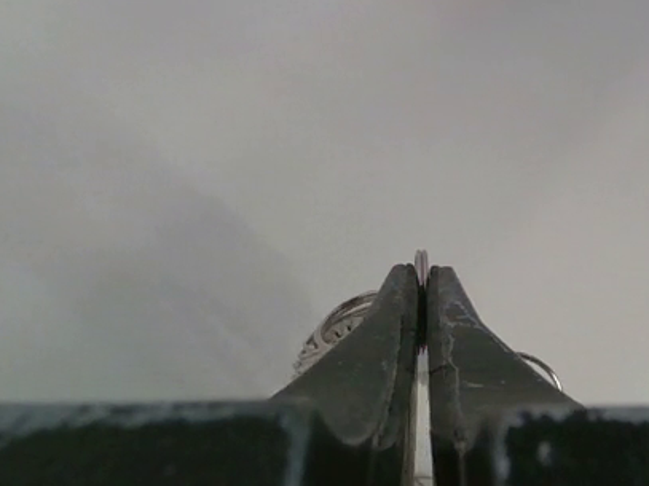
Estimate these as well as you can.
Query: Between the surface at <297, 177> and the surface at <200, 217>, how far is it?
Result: 44 millimetres
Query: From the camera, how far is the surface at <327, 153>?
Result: 312 millimetres
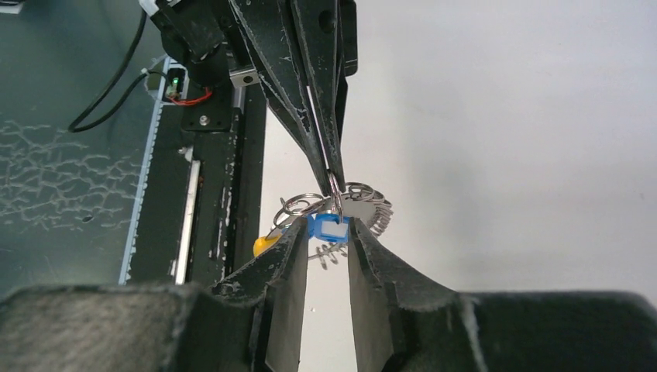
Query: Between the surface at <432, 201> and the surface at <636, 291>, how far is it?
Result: 267 millimetres
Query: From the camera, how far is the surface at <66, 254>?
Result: 417 millimetres
